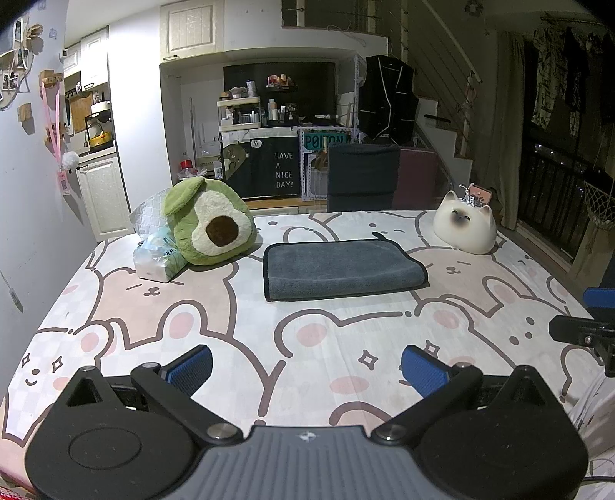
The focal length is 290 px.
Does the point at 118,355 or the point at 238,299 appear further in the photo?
the point at 238,299

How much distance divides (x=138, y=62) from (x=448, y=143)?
8.456ft

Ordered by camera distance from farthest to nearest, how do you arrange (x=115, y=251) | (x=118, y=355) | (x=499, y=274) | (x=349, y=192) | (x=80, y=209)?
(x=349, y=192) → (x=80, y=209) → (x=115, y=251) → (x=499, y=274) → (x=118, y=355)

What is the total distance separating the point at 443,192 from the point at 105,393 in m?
2.779

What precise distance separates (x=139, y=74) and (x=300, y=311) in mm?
2186

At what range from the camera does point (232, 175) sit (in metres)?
2.150

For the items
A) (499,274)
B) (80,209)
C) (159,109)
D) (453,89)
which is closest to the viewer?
(499,274)

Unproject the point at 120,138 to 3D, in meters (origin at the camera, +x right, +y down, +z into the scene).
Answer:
(-1.439, -1.101, 1.676)

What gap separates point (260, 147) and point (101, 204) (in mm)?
1476

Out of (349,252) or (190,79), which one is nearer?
(349,252)

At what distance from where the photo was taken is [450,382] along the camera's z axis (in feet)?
0.263

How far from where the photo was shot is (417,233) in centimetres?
70.2

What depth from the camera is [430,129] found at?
198.3 centimetres

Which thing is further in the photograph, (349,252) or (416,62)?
(416,62)

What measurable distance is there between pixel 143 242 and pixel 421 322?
0.534 m

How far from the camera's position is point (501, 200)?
2520 mm

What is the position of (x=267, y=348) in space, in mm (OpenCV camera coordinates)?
(-55, 97, 399)

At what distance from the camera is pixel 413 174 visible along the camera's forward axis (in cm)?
194.7

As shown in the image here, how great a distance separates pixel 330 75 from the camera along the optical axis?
6.631 feet

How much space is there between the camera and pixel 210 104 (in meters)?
2.060

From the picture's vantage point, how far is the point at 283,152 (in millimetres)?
2075

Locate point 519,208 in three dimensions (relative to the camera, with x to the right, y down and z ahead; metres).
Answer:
(2.386, -0.810, 2.489)

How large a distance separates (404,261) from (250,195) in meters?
1.949
